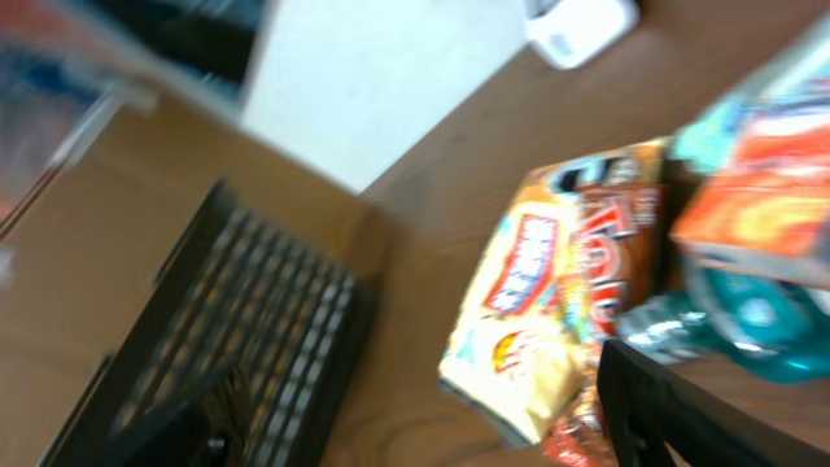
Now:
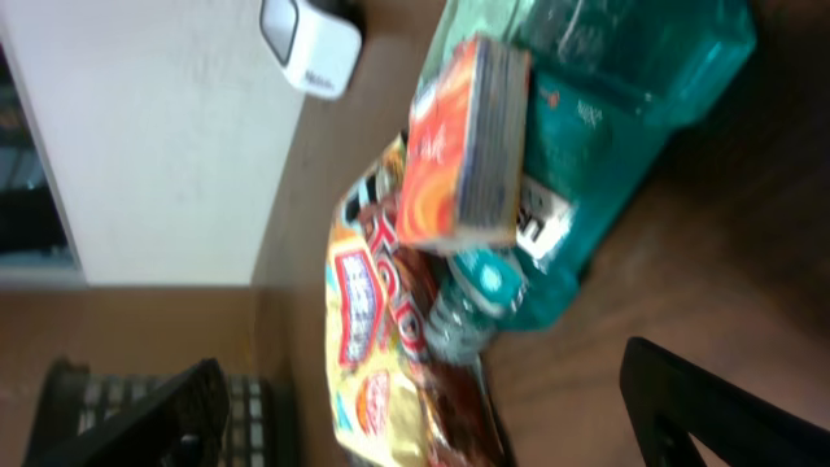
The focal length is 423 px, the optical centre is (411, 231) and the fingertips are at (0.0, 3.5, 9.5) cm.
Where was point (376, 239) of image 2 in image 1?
[599, 219]
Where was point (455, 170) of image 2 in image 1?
out of view
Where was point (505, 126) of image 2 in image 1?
out of view
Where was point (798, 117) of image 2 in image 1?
out of view
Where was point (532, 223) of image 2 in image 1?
out of view
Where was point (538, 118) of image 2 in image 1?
out of view
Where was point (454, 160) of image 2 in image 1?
out of view
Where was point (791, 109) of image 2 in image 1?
out of view
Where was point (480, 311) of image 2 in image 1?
[714, 334]
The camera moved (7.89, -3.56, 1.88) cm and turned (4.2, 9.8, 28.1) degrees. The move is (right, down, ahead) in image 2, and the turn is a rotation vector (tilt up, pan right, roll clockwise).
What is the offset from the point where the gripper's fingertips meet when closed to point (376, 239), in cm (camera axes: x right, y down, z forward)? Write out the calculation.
Match in image 1: (599, 219)
Lens distortion: small
Corrected for the turn = (599, 219) rotated by (-4.2, -9.8, -28.1) degrees = (501, 184)
Parallax in x = 501 − 376 = 125 px
Pixels from centre = 501 − 411 = 90 px
Depth = (focal length × move right − pixels from centre × move ahead) ÷ parallax = (423 × 7.89 − 90 × 1.88) ÷ 125 = (3337.47 − 169.2) ÷ 125 = 3168.27 ÷ 125 = 25.3 cm
Right of the camera = (x − centre x) × depth ÷ focal length = (376 − 411) × 25.3 ÷ 423 = -2.1 cm
Down from the camera = (y − centre y) × depth ÷ focal length = (239 − 231) × 25.3 ÷ 423 = 0.5 cm
Offset = (right, down, depth) − fingertips = (-2.1, 0.5, 25.3) − (0.0, 3.5, 9.5) = (-2.1, -3.0, 15.8) cm
Between the fingers? no
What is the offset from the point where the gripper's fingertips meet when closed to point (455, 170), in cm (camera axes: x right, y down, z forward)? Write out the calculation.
Match in image 1: out of view, so can't triangulate
Depth by eye ≈ 13.6 cm
Right of the camera = (x − centre x) × depth ÷ focal length = (455 − 411) × 13.6 ÷ 423 = 1.4 cm
Down from the camera = (y − centre y) × depth ÷ focal length = (170 − 231) × 13.6 ÷ 423 = -2.0 cm
Offset = (right, down, depth) − fingertips = (1.4, -2.0, 13.6) − (0.0, 3.5, 9.5) = (1.4, -5.5, 4.1) cm
Between the fingers? no
